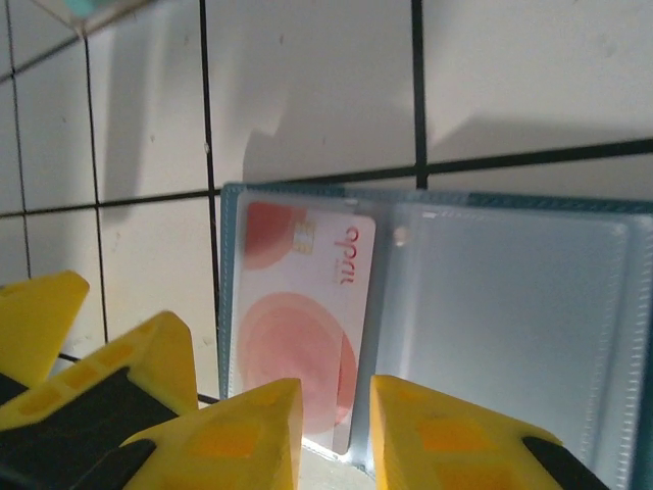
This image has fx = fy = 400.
**Question:** What's the depth of the surface at (334, 142) in this frame (metres)? Digits only.
**Answer:** 0.149

**Question:** depth of the surface at (531, 21)
In metres, please. Digits only.
**Answer:** 0.112

**Question:** How far is the surface at (439, 110) to the surface at (401, 383) (metres)? Digits only.
**Answer:** 0.086

